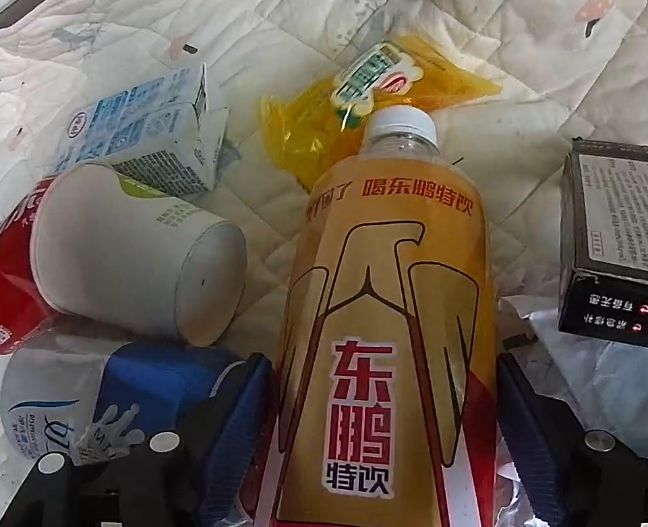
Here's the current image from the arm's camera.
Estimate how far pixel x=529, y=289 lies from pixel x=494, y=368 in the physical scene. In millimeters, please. 67 mm
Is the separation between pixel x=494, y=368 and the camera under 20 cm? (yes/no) yes
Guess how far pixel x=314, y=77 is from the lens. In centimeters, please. 23.0 cm
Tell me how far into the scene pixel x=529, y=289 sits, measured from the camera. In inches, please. 5.9 in
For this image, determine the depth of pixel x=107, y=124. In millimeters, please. 205 mm
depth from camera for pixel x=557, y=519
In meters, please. 0.058 m
